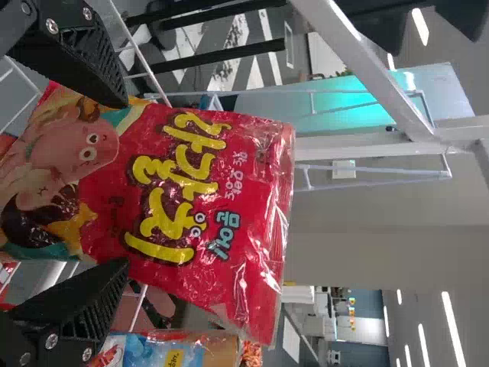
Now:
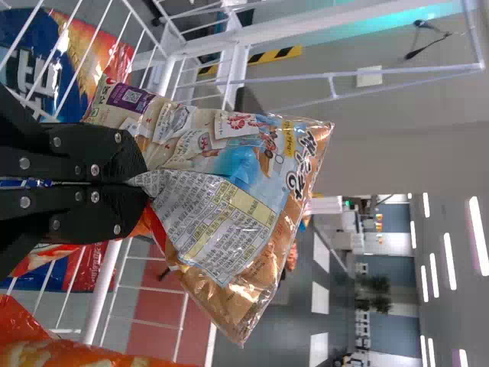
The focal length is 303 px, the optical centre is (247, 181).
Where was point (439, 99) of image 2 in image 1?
[411, 199]
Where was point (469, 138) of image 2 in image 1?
[441, 239]
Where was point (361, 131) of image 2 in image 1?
[335, 224]
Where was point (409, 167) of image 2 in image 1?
[384, 262]
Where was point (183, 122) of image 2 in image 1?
moved
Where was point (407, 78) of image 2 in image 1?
[379, 176]
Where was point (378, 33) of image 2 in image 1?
[351, 130]
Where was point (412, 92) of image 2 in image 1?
[385, 190]
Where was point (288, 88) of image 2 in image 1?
hidden
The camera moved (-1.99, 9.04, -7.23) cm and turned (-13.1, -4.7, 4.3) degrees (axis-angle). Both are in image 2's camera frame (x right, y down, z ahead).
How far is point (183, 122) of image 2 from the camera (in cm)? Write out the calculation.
In image 1: it moved, so can't triangulate
Depth by eye ≈ 21.4 cm
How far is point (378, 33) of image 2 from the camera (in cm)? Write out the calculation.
In image 1: (351, 130)
Lens distortion: small
Without the rotation = (351, 130) rotated by (13.1, 4.7, -4.3) degrees = (381, 42)
Disparity in y = 42 − 33 = 9 px, too small to triangulate
Depth by eye ≈ 163.2 cm
